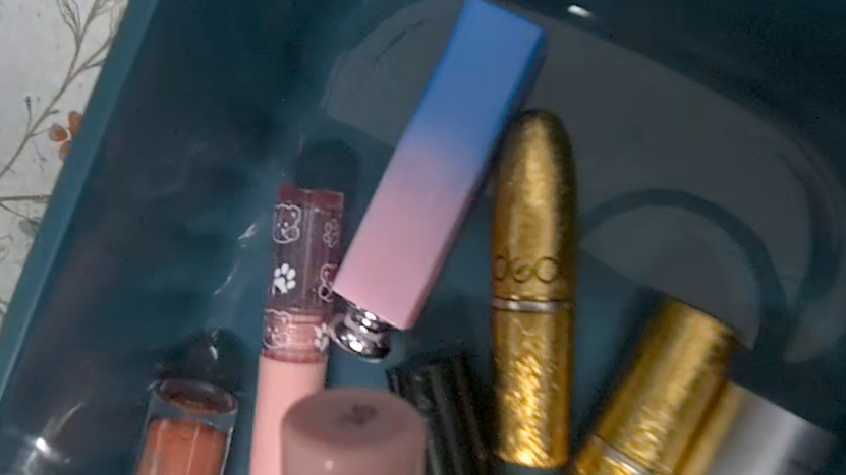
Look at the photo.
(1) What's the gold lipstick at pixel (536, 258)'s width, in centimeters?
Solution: 1.8 centimeters wide.
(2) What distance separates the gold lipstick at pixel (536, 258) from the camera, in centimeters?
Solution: About 15.1 centimeters from the camera.
